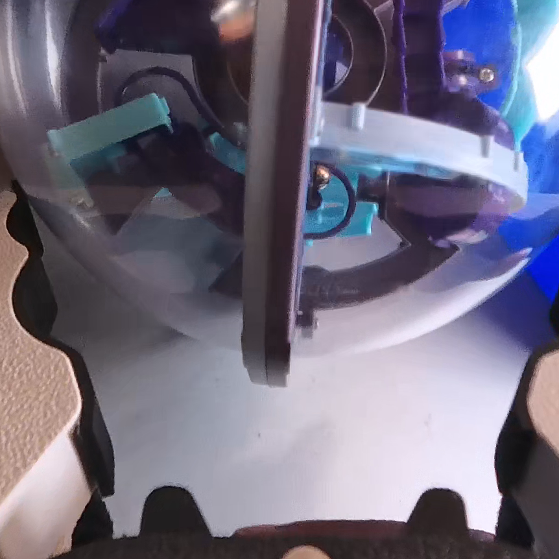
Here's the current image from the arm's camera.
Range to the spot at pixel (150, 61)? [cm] 8.5
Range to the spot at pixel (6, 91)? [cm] 9.6
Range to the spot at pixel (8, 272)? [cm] 9.6
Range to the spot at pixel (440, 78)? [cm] 8.1
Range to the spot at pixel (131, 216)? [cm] 9.6
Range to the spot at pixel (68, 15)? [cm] 8.7
